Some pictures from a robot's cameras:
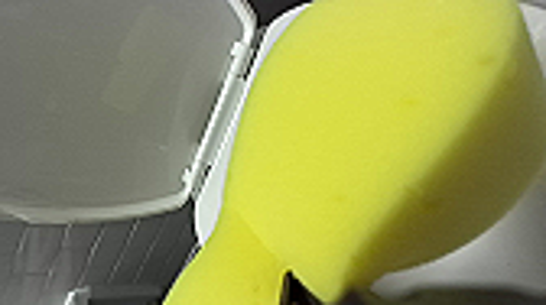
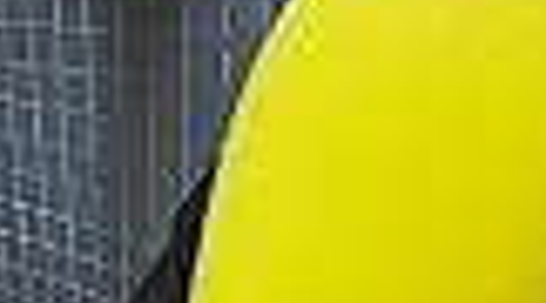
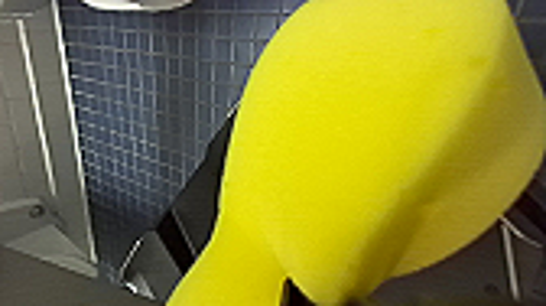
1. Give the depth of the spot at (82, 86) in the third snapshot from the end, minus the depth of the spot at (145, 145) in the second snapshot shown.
-38.4 cm
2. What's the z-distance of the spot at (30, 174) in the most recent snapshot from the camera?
95.3 cm
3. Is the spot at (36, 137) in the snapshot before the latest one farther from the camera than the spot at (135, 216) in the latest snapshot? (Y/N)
N
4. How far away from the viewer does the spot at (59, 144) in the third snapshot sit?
99.4 cm
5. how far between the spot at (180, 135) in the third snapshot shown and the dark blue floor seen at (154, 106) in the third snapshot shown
11.4 cm
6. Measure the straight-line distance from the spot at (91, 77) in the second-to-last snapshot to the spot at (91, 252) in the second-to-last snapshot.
23.6 cm
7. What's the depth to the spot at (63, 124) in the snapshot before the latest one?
77.9 cm
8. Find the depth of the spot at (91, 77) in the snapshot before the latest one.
74.1 cm
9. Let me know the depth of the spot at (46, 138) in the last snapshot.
96.1 cm
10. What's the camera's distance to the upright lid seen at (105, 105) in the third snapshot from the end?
34.5 cm
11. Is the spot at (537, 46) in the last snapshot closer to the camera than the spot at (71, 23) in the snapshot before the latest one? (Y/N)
Y
